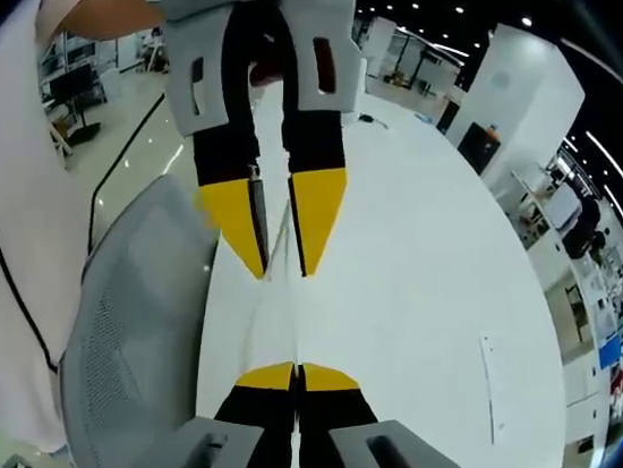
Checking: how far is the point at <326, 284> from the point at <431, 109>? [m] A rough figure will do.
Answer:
5.88 metres
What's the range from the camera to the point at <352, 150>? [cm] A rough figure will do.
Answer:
77 centimetres
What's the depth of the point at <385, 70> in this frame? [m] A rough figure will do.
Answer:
4.65 metres
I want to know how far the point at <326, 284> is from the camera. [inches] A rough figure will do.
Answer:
16 inches
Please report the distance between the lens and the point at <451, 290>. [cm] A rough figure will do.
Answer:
48 centimetres
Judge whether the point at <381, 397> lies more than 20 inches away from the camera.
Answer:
no
